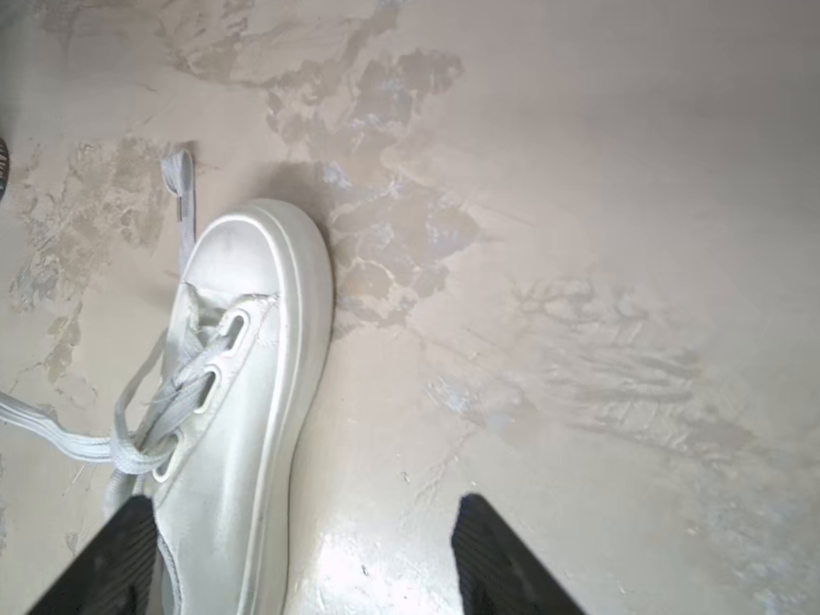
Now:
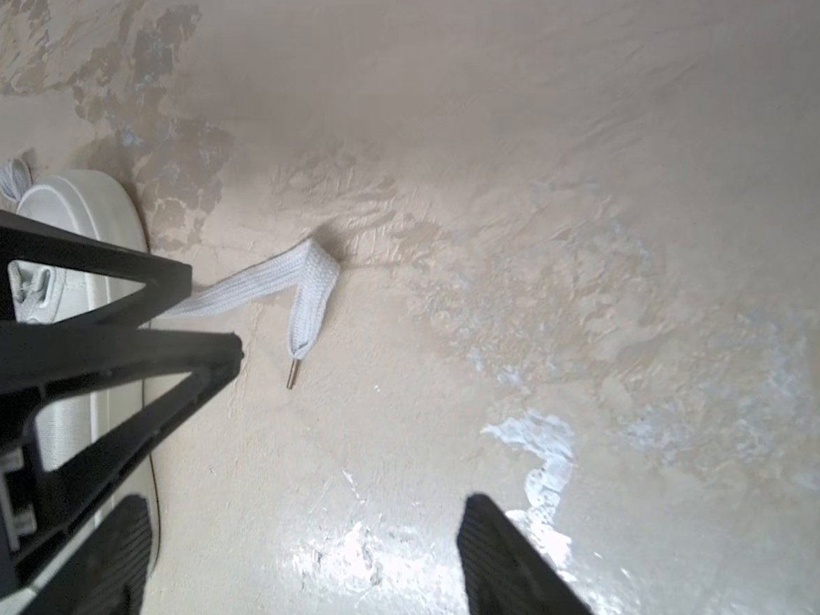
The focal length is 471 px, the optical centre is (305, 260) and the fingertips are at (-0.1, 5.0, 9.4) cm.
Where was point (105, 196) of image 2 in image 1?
[308, 245]
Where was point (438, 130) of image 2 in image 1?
[782, 325]
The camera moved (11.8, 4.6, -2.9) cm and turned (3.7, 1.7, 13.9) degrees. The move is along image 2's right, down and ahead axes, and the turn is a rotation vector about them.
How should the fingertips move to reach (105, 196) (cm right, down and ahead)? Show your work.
In image 1: (308, 245)
Lens distortion: small
Without the rotation = (308, 245) rotated by (-3.7, -1.7, -13.9) degrees = (294, 277)
Disparity in x = 294 - 105 = 189 px
Pixels from centre = 294 - 305 = -11 px
Depth = (focal length * move right - pixels from centre * move ahead) / disparity = (471 * 11.8 - (-11) * (-2.9)) / 189 = (5557.8 - 31.9) / 189 = 5525.9 / 189 = 29.2 cm
Right of the camera ≈ -12.5 cm
Down from the camera ≈ -3.7 cm
From the fingertips = (right, down, depth) - fingertips = (-12.5, -3.7, 29.2) - (-0.1, 5.0, 9.4) = (-12.4, -8.7, 19.8) cm
Between the fingers? no
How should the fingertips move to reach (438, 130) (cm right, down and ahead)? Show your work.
In image 1: (782, 325)
Lens distortion: small
Without the rotation = (782, 325) rotated by (-3.7, -1.7, -13.9) degrees = (761, 241)
Disparity in x = 761 - 438 = 323 px
Pixels from centre = 761 - 305 = 456 px
Depth = (focal length * move right - pixels from centre * move ahead) / disparity = (471 * 11.8 - 456 * (-2.9)) / 323 = (5557.8 - (-1322.4)) / 323 = 6880.2 / 323 = 21.3 cm
Right of the camera ≈ 6.0 cm
Down from the camera ≈ -5.5 cm
From the fingertips = (right, down, depth) - fingertips = (6.0, -5.5, 21.3) - (-0.1, 5.0, 9.4) = (6.1, -10.5, 11.9) cm
Between the fingers? no
